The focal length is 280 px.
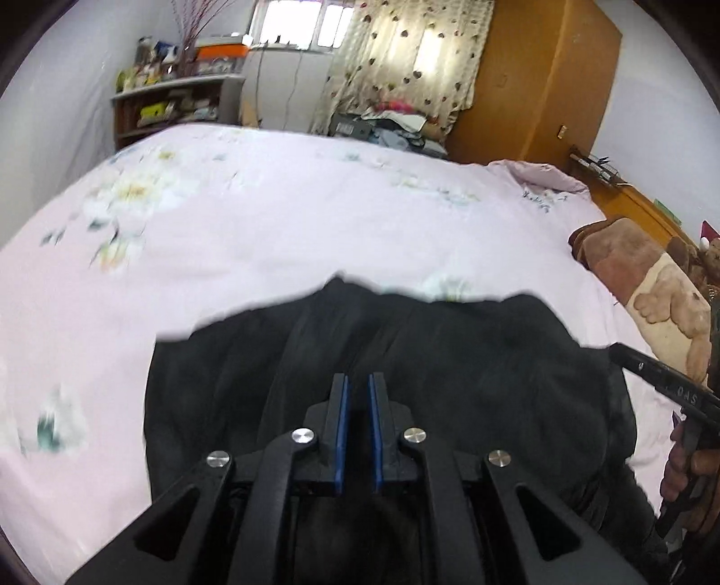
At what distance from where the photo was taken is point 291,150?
0.651 meters

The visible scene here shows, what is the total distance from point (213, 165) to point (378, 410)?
1.898 feet

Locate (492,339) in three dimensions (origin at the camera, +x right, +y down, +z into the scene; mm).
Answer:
(106, 24, 195)

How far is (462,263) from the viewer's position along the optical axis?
410 millimetres

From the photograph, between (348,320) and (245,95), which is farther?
(245,95)

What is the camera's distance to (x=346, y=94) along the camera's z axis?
1317 millimetres

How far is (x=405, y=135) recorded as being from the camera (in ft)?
4.390

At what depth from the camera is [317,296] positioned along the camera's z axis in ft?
0.620

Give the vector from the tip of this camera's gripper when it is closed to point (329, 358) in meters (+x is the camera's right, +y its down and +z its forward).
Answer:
(-0.014, -0.006, 0.024)

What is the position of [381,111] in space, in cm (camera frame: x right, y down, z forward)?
(15.3, -115.0, 132.1)

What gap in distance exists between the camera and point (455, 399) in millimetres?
153

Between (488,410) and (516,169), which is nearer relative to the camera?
(488,410)

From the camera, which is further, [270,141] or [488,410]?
[270,141]

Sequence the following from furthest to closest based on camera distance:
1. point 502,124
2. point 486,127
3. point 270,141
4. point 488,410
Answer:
point 486,127 → point 502,124 → point 270,141 → point 488,410

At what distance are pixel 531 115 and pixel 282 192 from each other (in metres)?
1.360

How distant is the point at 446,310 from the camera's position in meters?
0.208

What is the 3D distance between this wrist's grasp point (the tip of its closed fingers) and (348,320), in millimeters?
54

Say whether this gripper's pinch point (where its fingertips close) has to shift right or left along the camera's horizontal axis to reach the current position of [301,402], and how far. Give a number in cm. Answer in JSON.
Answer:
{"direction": "left", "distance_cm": 2.8}

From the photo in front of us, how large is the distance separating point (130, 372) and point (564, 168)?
1.846 m

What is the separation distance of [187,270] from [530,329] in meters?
0.341

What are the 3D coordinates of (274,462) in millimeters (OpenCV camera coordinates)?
(-21, 40, 62)

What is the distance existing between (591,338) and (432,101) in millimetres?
1779

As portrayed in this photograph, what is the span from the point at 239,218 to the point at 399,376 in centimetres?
31.2

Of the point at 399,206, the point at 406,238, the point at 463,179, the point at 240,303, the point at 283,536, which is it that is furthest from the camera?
the point at 463,179

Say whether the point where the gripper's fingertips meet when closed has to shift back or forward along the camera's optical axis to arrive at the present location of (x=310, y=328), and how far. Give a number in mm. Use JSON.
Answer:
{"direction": "forward", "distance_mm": 36}

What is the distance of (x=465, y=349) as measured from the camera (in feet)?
0.599

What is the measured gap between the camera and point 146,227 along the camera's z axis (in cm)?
27.6
